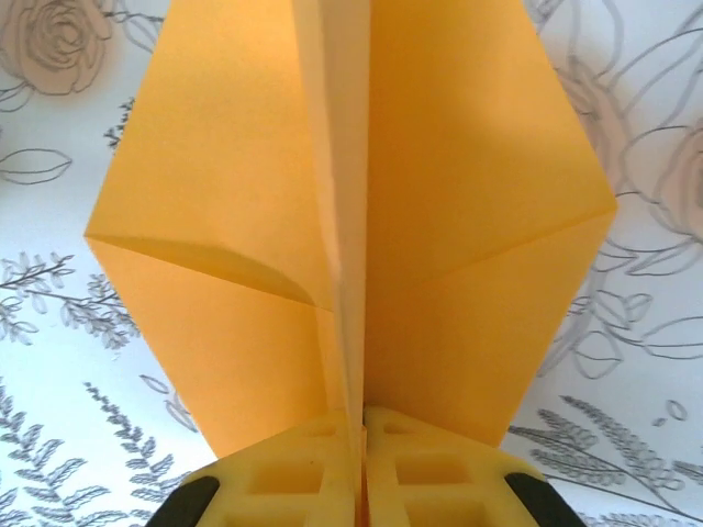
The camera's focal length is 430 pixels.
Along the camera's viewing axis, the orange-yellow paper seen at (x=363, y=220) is 0.086m out.
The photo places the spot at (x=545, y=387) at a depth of 0.089m.
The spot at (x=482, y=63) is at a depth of 0.078m.
